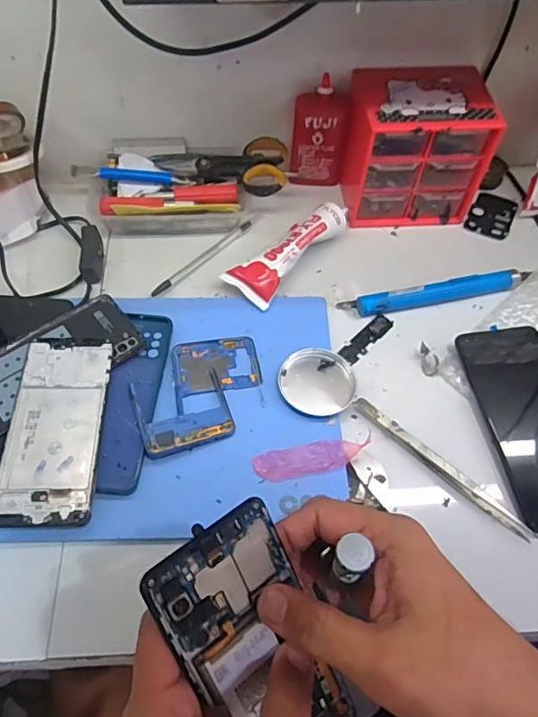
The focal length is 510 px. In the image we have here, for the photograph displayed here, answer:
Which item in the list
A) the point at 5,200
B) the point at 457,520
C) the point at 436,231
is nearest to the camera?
the point at 457,520

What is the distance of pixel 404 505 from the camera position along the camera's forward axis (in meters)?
0.396

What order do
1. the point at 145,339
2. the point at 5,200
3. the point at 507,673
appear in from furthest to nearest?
the point at 5,200 → the point at 145,339 → the point at 507,673

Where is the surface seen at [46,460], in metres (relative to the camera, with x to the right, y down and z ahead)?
(-0.167, 0.077, 0.380)

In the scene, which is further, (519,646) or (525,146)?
(525,146)

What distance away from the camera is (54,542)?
1.220 feet

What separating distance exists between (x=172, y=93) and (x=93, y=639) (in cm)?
49.4

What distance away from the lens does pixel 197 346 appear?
1.484 feet

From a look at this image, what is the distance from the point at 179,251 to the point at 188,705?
0.403m

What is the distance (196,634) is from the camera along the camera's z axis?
0.249m

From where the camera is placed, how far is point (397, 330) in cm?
48.0

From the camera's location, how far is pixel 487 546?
0.387 m

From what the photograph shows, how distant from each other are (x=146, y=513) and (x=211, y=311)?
19.0cm

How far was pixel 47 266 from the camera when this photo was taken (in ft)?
1.678

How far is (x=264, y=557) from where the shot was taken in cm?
26.5

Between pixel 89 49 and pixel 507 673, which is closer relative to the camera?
pixel 507 673

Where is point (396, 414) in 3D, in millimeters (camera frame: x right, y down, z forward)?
(108, 48, 440)

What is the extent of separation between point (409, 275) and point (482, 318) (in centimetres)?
8.1

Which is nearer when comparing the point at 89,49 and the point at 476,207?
the point at 89,49

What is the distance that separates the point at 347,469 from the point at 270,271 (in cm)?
19.3

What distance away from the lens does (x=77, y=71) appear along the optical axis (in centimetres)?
48.5

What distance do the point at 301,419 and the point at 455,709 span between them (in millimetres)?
228

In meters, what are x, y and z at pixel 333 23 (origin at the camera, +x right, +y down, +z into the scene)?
(0.061, -0.321, 0.483)
